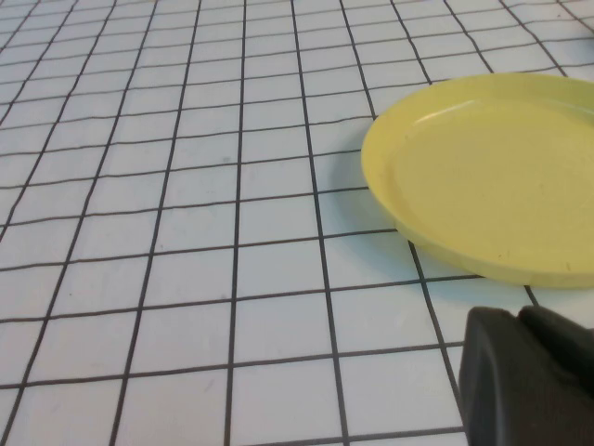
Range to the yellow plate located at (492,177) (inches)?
Close to 13.2 inches.
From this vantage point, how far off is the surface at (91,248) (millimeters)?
About 334 millimeters.
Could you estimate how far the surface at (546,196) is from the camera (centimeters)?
Looks like 31.8 centimeters.
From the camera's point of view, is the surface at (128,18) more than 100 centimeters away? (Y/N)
N
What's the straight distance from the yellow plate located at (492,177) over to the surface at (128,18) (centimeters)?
Close to 43.2 centimeters.
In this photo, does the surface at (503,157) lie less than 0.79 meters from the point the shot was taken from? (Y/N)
Y
